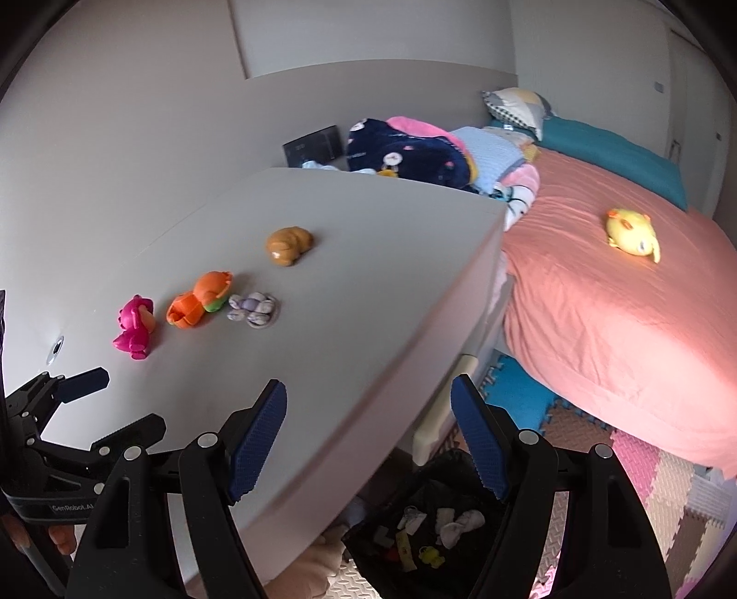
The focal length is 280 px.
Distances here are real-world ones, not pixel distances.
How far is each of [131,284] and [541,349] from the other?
37.79 inches

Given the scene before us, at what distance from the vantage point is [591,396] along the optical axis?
65.3 centimetres

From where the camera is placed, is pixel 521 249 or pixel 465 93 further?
pixel 465 93

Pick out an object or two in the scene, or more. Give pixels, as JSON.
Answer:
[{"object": "pink sheet", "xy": [622, 314]}, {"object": "yellow plush", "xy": [631, 235]}, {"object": "black trash bin", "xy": [429, 530]}]

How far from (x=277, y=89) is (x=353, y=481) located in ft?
2.290

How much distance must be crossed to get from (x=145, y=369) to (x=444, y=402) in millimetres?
451

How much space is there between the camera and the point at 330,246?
10.79 inches

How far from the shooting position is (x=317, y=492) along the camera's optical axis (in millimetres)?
167

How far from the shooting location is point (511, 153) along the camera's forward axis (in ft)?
2.634

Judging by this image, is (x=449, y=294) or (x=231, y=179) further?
(x=231, y=179)

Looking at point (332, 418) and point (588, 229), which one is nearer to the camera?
point (332, 418)

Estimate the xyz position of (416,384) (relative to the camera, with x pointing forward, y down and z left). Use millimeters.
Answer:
(247, 67, -43)

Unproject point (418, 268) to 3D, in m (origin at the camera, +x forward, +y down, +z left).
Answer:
(0.234, -0.035, -0.042)

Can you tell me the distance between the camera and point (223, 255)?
30.4 cm

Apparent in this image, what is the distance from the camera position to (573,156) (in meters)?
1.154

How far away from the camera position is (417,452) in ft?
1.696

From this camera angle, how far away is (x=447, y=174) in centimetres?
49.6

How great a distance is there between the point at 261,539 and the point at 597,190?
149.2cm
